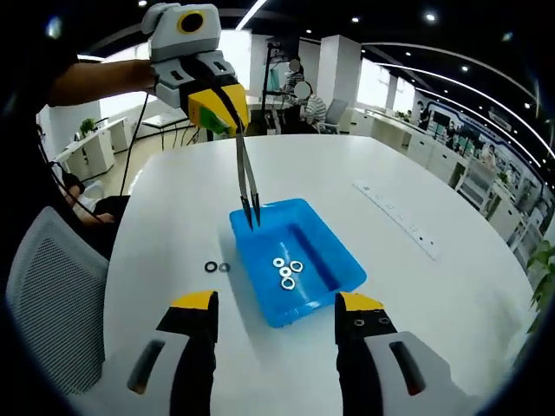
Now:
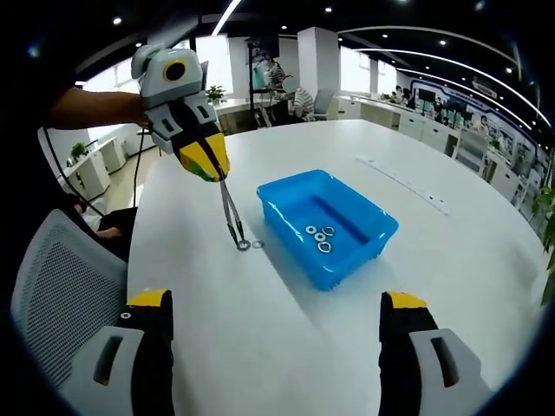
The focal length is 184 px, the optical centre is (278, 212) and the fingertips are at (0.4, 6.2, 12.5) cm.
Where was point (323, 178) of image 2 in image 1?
[303, 209]
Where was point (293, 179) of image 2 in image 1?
[271, 207]
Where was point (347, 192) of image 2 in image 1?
[323, 229]
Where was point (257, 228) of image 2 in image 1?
[227, 250]
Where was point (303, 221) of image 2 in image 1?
[273, 252]
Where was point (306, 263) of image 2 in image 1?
[261, 300]
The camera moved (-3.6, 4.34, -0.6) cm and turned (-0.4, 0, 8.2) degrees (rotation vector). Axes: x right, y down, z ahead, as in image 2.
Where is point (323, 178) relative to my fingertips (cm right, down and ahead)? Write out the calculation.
Same point in image 1: (303, 209)
Lens distortion: small
With the camera's turn undone = (303, 209) rotated by (0.4, 0, -8.2) degrees = (302, 204)
Disparity in y = 204 - 178 = 26 px
Pixels from centre = 204 - 212 = -8 px
Depth = (focal length * move down - pixels from centre * move ahead) / disparity = (184 * 4.34 - (-8) * (-0.6)) / 26 = (798.56 - 4.8) / 26 = 793.76 / 26 = 30.5 cm
Right of the camera ~ 7.8 cm
Down from the camera ~ -5.7 cm
From the fingertips = (right, down, depth) - fingertips = (7.8, -5.7, 30.5) - (0.4, 6.2, 12.5) = (7.4, -11.9, 18.0) cm
Would the fingertips close on that exact spot? no
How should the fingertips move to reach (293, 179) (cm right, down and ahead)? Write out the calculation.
Same point in image 1: (271, 207)
Lens distortion: small
With the camera's turn undone = (271, 207) rotated by (0.4, 0, -8.2) degrees = (270, 207)
Disparity in y = 207 - 179 = 28 px
Pixels from centre = 207 - 212 = -5 px
Depth = (focal length * move down - pixels from centre * move ahead) / disparity = (184 * 4.34 - (-5) * (-0.6)) / 28 = (798.56 - 3) / 28 = 795.56 / 28 = 28.4 cm
Right of the camera = (x - centre x) * depth / focal length = (293 - 278) * 28.4 / 184 = 2.3 cm
Down from the camera = (y - centre y) * depth / focal length = (179 - 212) * 28.4 / 184 = -5.1 cm
From the fingertips = (right, down, depth) - fingertips = (2.3, -5.1, 28.4) - (0.4, 6.2, 12.5) = (1.9, -11.3, 15.9) cm
Would the fingertips close on that exact spot? no
